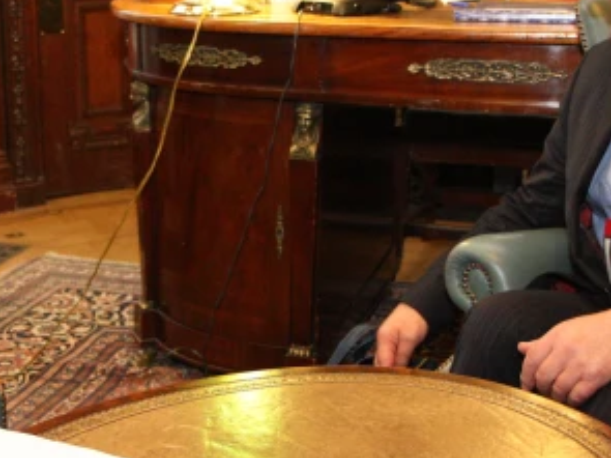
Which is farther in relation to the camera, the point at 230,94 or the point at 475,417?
the point at 230,94

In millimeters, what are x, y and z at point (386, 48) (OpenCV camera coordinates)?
(162, -370, 2781)

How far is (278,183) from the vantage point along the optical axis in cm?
292

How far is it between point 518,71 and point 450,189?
1.61m

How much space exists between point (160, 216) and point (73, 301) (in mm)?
723

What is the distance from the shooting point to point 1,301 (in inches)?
149

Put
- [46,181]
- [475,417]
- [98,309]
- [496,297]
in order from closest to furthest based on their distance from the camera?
[475,417] < [496,297] < [98,309] < [46,181]

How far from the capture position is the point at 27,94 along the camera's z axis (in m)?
4.88

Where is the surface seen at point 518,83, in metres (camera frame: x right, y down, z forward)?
(0.42, -0.29, 2.72)

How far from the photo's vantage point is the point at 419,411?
1.66m

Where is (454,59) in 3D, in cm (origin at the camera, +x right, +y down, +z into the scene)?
(30, -34, 275)

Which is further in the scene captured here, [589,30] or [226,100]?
[226,100]

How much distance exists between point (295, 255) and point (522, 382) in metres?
1.08

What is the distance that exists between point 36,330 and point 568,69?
1624 millimetres

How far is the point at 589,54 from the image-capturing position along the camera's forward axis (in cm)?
232

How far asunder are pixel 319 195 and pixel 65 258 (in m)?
1.56

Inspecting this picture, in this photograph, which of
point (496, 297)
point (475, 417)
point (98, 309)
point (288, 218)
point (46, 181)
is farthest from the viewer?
point (46, 181)

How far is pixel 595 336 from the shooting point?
1895mm

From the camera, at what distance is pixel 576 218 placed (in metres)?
2.22

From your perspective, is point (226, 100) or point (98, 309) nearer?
point (226, 100)

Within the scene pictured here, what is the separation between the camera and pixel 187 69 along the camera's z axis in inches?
118

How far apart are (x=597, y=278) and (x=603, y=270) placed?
2 cm

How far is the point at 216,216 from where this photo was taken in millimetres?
3041
